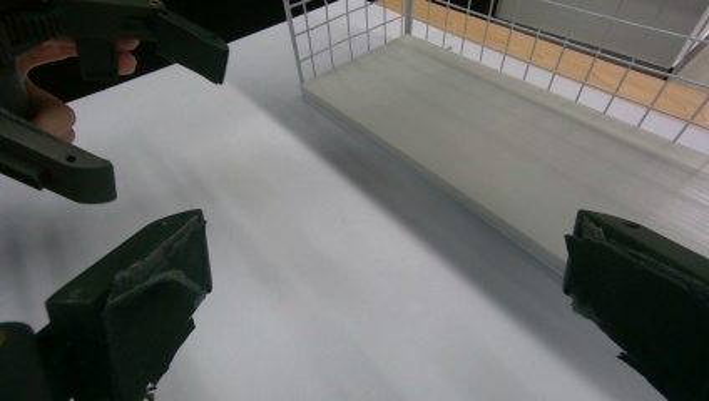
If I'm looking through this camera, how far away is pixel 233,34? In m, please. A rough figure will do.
About 0.54m.
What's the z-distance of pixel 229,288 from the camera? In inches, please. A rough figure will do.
About 9in.
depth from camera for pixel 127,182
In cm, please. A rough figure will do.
About 31cm.
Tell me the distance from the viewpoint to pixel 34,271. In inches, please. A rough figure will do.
About 10in.
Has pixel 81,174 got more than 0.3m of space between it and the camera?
No.
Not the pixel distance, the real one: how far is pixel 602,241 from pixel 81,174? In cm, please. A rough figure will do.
About 15cm.
